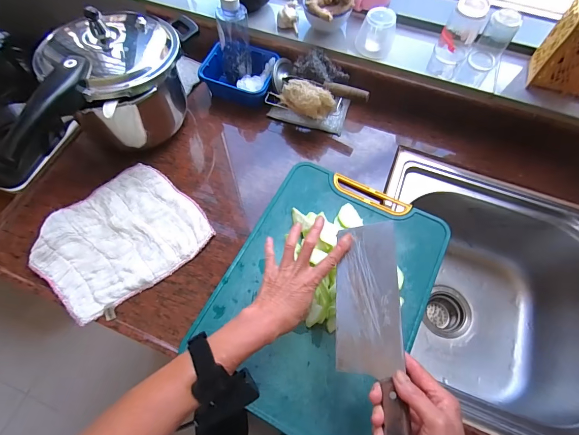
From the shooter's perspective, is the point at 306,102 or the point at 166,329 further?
the point at 306,102

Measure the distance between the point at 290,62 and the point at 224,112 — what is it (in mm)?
172

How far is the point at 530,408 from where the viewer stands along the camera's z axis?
0.580m

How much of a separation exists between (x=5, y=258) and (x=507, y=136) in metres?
0.908

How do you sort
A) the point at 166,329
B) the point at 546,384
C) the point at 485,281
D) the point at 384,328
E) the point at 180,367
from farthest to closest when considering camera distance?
the point at 485,281 → the point at 546,384 → the point at 166,329 → the point at 384,328 → the point at 180,367

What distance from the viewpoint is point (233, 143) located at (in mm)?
645

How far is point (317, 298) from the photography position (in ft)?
1.580

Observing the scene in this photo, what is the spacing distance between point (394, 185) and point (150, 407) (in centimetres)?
51.2

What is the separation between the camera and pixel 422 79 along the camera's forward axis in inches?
25.03

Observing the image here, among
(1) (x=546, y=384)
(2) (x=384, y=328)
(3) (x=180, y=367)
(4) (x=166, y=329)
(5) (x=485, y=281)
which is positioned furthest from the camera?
(5) (x=485, y=281)

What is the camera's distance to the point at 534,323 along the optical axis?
69.0 cm

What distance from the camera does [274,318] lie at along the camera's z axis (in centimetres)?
37.1

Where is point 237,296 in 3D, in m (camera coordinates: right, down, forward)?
(-0.080, 0.123, 0.510)

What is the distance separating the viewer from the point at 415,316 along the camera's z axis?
49.9 centimetres

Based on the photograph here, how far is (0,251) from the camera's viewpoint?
1.829 ft

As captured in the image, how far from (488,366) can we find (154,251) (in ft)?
2.265

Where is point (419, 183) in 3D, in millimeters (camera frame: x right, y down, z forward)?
(256, -66, 645)

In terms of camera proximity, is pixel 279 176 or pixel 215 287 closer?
pixel 215 287

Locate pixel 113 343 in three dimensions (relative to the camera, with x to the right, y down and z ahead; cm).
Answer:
(-65.1, 46.4, 120.9)

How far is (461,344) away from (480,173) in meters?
0.358

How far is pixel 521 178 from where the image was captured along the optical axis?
2.053ft

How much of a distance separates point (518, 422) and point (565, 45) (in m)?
0.587

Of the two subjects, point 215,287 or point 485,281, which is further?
point 485,281
